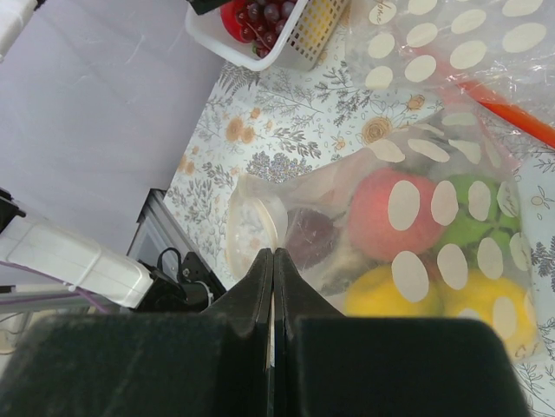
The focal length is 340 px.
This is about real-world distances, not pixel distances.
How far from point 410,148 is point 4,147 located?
25.41 inches

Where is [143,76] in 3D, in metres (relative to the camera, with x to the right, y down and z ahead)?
(-0.249, -0.252, 0.627)

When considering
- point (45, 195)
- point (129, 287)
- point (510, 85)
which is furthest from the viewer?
point (45, 195)

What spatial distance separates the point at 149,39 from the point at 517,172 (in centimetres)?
59.6

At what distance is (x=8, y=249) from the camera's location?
14.13 inches

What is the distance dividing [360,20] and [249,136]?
10.11 inches

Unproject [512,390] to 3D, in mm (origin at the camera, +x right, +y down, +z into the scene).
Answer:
(21, 16, 30)

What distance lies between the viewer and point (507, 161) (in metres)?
0.32

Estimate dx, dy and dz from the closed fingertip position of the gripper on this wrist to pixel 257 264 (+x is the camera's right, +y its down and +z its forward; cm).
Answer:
(-0.6, -0.1, -2.8)

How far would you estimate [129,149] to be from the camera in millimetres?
693

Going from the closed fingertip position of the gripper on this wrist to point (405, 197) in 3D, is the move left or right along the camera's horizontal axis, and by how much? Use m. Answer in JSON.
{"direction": "right", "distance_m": 0.074}

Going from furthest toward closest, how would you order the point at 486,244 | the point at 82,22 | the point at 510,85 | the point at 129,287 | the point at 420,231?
the point at 82,22 > the point at 129,287 > the point at 510,85 > the point at 486,244 > the point at 420,231

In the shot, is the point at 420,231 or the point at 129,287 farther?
the point at 129,287

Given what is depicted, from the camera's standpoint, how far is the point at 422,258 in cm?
18.9

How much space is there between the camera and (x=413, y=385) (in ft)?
0.10

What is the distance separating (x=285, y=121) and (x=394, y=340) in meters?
0.52

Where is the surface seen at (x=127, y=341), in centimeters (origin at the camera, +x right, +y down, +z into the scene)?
(-1.4, 1.2, 3.2)

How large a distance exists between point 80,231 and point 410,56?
2.349 ft

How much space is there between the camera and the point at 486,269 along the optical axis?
0.21m

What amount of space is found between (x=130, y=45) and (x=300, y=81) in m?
0.31

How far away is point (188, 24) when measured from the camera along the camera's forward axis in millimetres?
555

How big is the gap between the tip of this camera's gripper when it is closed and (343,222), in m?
0.04

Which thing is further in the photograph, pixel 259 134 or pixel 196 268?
pixel 196 268

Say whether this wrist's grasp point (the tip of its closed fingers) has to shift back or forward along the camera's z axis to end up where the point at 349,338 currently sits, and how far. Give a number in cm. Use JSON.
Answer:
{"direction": "back", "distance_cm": 11.7}

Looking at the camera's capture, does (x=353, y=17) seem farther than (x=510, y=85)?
Yes

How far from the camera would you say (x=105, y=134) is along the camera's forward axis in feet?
2.12

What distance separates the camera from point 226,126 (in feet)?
2.06
